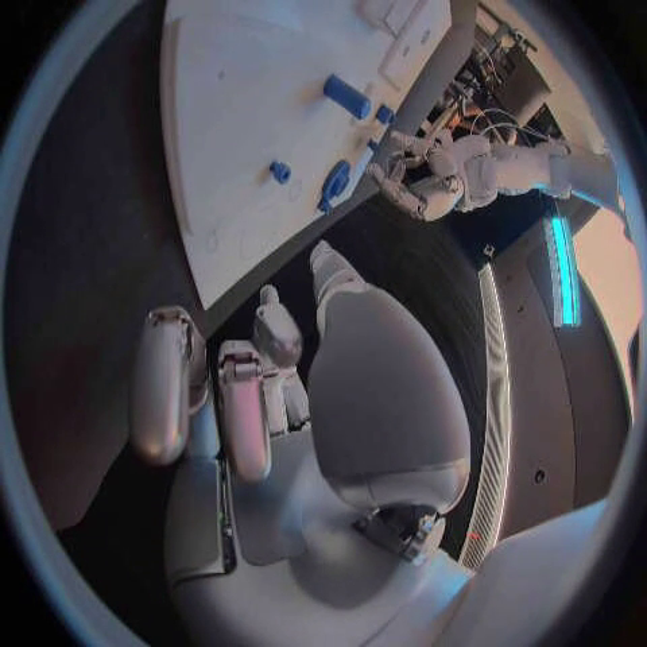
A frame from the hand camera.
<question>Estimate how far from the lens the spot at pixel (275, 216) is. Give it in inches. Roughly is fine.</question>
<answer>roughly 8 inches</answer>
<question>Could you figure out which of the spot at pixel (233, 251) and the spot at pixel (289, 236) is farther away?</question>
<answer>the spot at pixel (289, 236)</answer>
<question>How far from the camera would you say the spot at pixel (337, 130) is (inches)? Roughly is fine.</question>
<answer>roughly 7 inches</answer>
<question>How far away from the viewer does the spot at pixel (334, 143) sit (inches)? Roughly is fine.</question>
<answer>roughly 7 inches</answer>
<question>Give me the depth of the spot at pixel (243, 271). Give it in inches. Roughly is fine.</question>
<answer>roughly 9 inches</answer>
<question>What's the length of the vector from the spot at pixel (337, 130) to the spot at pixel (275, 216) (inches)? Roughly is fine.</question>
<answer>roughly 4 inches</answer>
